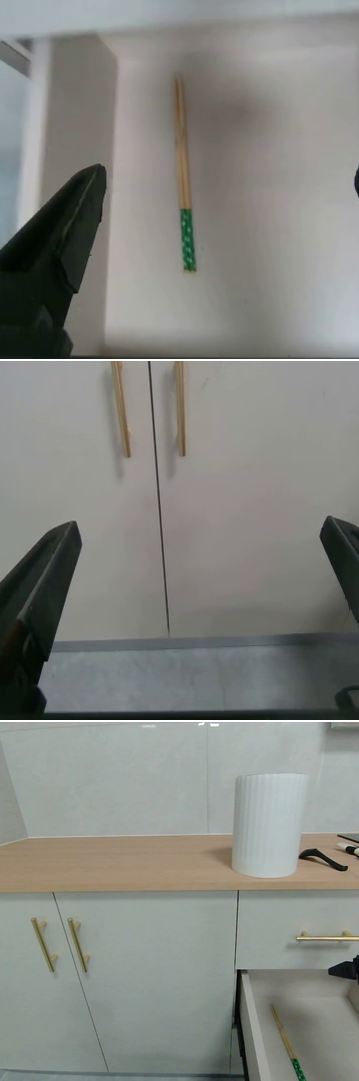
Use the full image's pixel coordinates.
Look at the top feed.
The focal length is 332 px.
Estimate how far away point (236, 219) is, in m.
0.395
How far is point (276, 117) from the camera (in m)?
0.398
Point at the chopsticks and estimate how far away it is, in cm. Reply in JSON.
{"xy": [185, 173], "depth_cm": 40.9}
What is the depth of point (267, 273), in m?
0.375
